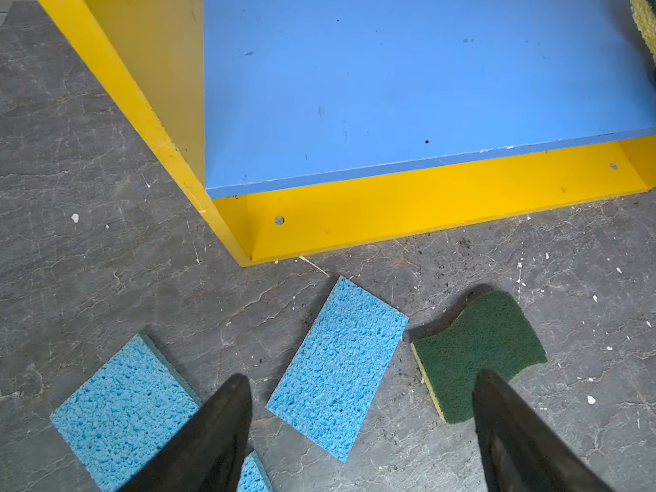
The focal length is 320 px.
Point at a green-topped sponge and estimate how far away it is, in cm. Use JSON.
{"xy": [491, 339], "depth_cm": 28.9}
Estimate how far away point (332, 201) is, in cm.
34.7
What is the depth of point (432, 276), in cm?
33.6
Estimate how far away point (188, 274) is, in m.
0.311
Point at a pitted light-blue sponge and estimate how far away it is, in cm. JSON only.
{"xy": [325, 391], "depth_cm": 26.7}
